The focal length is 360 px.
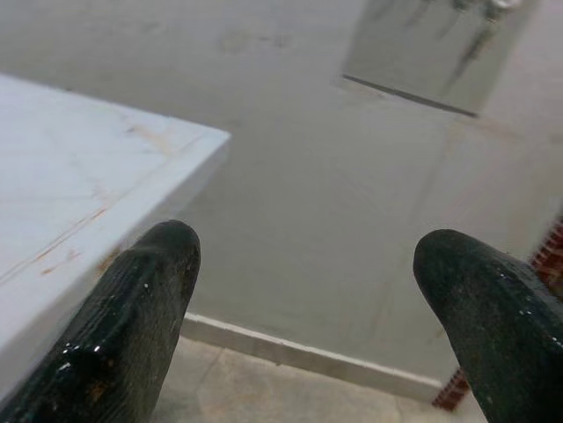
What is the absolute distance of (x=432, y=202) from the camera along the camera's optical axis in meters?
0.836

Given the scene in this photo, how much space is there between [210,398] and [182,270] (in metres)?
0.977

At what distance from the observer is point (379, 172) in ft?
2.689

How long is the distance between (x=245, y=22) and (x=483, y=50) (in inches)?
18.65

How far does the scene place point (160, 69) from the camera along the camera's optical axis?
0.804m

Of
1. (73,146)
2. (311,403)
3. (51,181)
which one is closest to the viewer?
(51,181)

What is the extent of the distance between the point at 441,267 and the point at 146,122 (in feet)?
1.670

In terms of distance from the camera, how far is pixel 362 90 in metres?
0.755

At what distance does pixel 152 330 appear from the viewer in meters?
0.070

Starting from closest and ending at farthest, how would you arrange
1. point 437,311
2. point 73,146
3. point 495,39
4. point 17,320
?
point 437,311, point 17,320, point 73,146, point 495,39

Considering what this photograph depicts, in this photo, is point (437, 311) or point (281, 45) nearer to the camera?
point (437, 311)

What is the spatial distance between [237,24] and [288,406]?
0.942m

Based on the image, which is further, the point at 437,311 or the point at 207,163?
the point at 207,163

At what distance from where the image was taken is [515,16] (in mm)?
660

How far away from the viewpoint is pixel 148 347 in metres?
0.068

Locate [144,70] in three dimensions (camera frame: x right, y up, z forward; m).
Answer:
(-0.319, 0.313, 0.809)

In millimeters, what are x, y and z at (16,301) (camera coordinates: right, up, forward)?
(-149, -51, 197)

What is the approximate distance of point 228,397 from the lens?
93.8cm

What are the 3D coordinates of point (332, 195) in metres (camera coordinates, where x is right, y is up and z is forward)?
(0.107, 0.033, 0.849)

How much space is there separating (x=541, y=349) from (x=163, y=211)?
321 mm

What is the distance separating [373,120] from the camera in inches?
30.59

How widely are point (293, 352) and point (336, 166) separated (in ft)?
1.869

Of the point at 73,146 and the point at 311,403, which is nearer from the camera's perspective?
the point at 73,146
